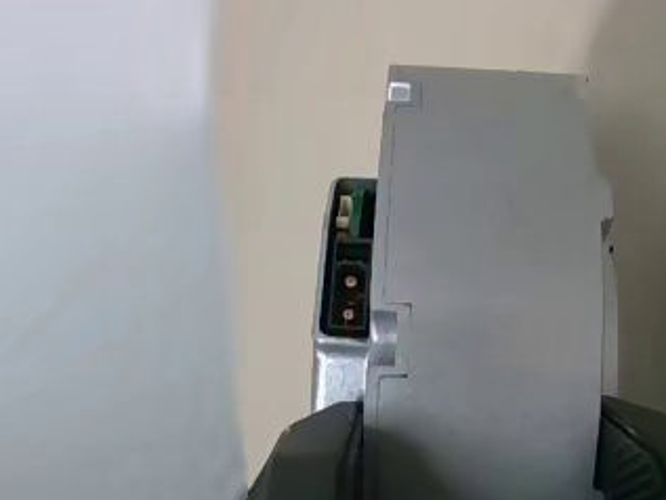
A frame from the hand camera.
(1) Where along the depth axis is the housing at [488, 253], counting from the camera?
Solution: about 90 millimeters
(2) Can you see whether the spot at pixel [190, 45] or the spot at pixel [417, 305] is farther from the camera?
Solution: the spot at pixel [190, 45]
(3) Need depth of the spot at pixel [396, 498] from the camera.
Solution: about 85 millimeters
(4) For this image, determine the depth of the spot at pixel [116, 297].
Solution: about 876 millimeters
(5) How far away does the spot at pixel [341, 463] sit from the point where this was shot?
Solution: about 74 millimeters
